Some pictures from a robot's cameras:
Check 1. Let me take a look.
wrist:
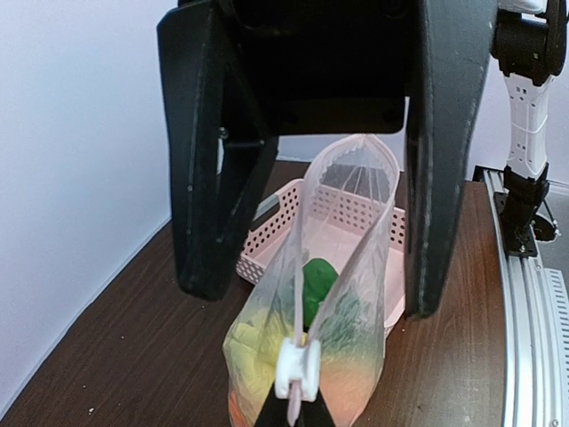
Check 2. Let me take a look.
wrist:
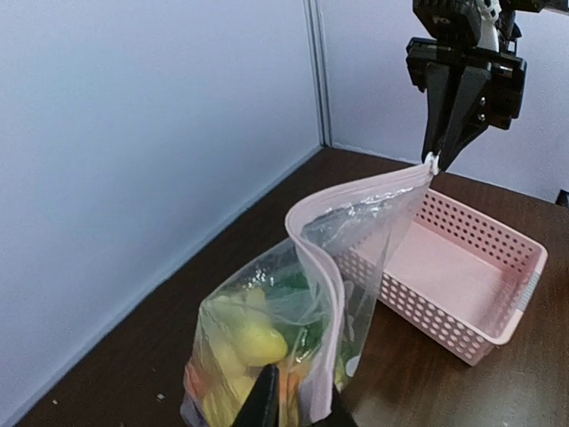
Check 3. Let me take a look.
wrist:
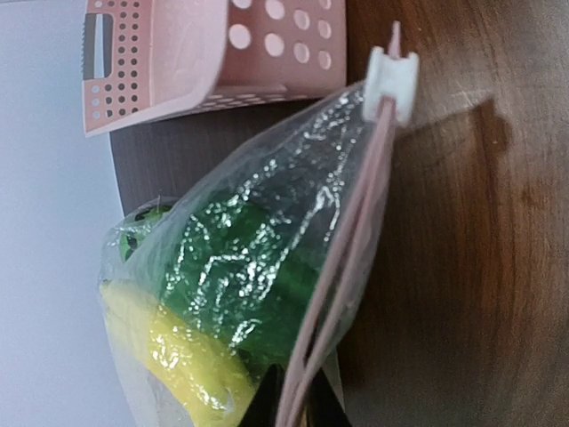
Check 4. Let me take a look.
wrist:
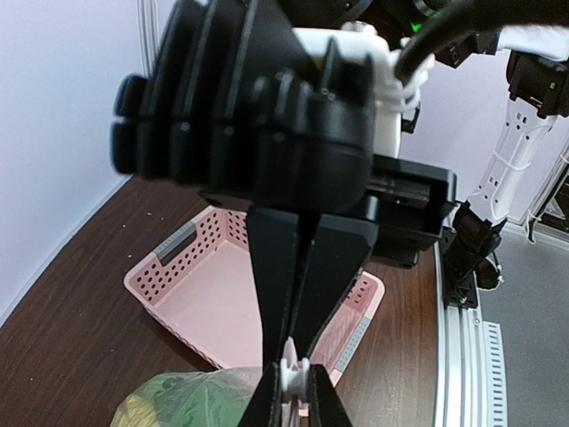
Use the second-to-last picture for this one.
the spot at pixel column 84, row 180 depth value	18.9 inches.
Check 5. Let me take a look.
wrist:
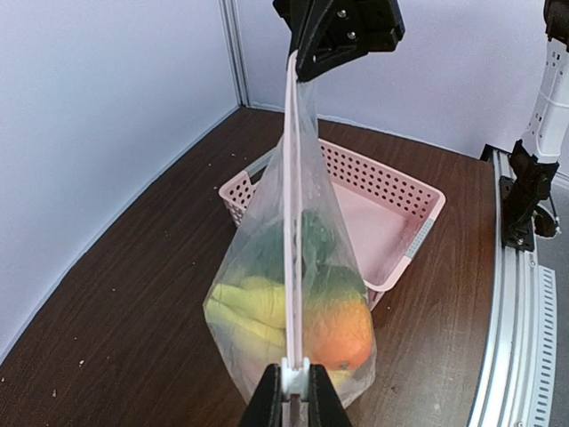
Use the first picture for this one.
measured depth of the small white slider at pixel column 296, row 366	3.2 inches.
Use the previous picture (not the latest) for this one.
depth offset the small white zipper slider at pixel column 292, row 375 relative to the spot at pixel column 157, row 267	-12.2 inches.
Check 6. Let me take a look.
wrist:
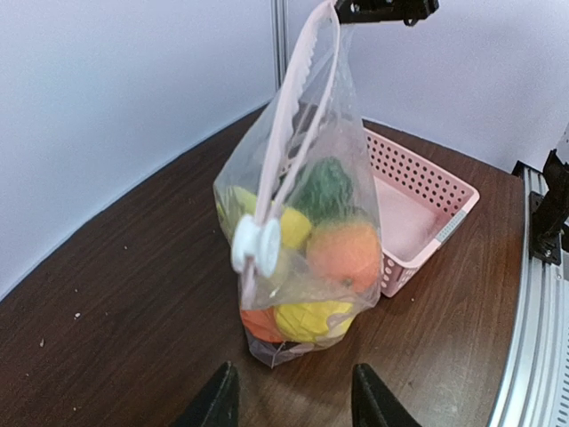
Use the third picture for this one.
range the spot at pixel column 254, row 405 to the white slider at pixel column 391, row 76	4.6 inches.
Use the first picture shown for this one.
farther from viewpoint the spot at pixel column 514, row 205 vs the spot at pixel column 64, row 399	The spot at pixel column 514, row 205.
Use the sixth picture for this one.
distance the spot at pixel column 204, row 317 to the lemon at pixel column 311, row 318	7.2 inches.
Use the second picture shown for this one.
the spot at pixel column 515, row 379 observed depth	11.1 inches.
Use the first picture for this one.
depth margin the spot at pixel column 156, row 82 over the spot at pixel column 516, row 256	6.4 inches.
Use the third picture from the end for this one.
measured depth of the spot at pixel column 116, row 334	14.7 inches.
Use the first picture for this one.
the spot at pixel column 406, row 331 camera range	14.8 inches.
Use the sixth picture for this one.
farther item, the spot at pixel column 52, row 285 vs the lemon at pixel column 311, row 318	The spot at pixel column 52, row 285.
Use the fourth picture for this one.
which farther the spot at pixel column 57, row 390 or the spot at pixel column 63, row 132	The spot at pixel column 63, row 132.
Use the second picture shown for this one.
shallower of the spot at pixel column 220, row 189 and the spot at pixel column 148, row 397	The spot at pixel column 148, row 397.
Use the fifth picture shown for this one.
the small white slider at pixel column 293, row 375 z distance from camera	3.4 inches.
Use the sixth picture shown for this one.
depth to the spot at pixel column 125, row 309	14.2 inches.
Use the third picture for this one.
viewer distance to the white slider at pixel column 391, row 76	3.8 inches.
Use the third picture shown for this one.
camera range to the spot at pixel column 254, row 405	2.7 inches.
